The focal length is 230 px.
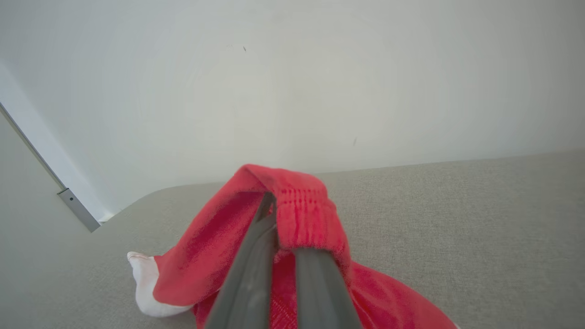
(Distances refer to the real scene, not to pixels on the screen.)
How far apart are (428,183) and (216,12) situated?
507 mm

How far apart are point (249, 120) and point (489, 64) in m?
0.47

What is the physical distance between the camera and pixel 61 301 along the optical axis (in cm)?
28.5

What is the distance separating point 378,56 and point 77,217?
120.8 cm

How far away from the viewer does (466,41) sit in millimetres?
349

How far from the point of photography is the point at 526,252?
0.17 metres

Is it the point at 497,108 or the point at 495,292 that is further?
the point at 497,108

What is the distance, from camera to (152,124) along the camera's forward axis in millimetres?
643

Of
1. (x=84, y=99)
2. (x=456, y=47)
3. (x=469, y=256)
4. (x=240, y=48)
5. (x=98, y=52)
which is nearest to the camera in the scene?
(x=469, y=256)

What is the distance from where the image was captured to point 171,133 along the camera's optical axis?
0.63 meters

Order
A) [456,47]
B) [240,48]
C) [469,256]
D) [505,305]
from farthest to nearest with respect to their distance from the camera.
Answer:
[240,48], [456,47], [469,256], [505,305]

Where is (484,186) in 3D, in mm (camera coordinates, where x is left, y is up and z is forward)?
(-227, -5, 261)

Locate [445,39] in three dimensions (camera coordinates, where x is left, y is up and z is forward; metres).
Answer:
(-0.248, 0.234, 0.356)

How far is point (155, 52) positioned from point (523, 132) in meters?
0.80

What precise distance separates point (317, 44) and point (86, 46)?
2.168ft

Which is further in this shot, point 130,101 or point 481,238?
point 130,101

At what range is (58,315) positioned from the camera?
0.867ft

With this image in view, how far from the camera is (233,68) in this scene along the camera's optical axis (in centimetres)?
49.2

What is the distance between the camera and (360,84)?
429 mm

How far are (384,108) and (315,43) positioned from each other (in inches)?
7.10

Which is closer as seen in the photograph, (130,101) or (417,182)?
(417,182)

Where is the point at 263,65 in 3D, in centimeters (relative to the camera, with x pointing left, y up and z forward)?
(6.3, 24.6, 46.8)

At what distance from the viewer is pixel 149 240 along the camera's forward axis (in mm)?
377
